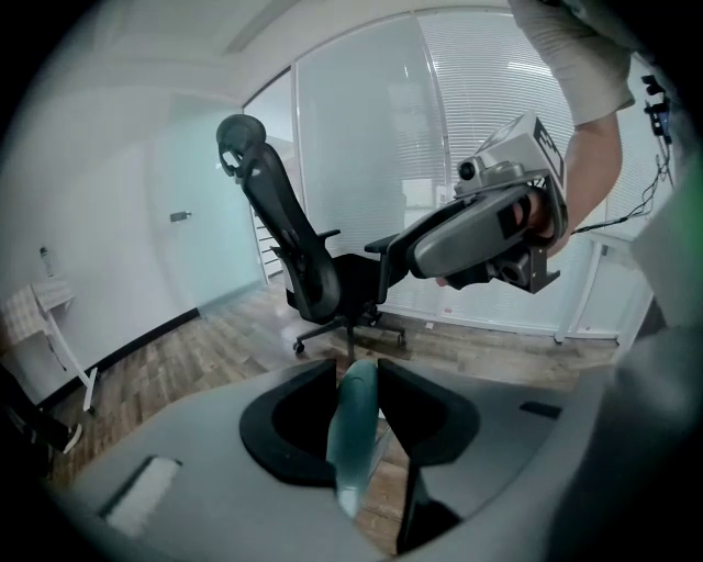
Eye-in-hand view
(1) Tell me whether the spot at pixel (299, 327) is closer to the camera than the spot at pixel (430, 168).
Solution: no
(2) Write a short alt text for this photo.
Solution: A fisheye view from a gripper in an office with a wooden-look floor and an office chair.
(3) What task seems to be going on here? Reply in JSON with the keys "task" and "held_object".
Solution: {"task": "holding or moving an object with a gripper while a person's hand holds another grey device", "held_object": "a long teal object"}
(4) For this image, determine the depth of the black office chair seen at (316, 276). Tell me briefly.
Solution: It's roughly 25.6 inches from the lens.
(5) I'd like the distance from the camera to the spot at pixel (339, 213). Tell me briefly.
Solution: Somewhere near 47.6 inches.
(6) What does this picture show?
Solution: A wide-angle gripper camera looks out on a room with frosted glass walls, a black office chair and a person's arm holding a grey device, with a teal object between the gripper's jaws.
